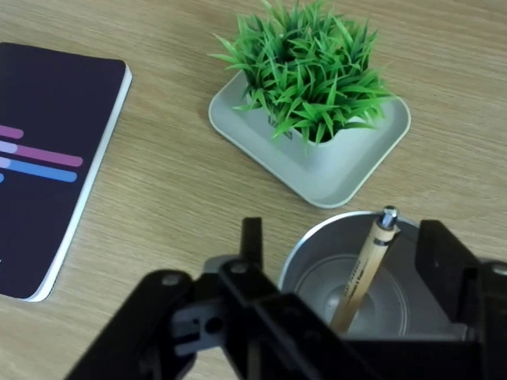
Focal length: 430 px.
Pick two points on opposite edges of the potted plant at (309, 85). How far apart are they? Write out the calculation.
True size ≈ 12.2 cm
Endpoints: (254, 157), (359, 22)
Size in pixels = sqrt((359 - 254)^2 + (157 - 22)^2) = 171 px
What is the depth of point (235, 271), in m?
0.121
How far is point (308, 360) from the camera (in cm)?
8.0
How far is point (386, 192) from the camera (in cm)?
32.0
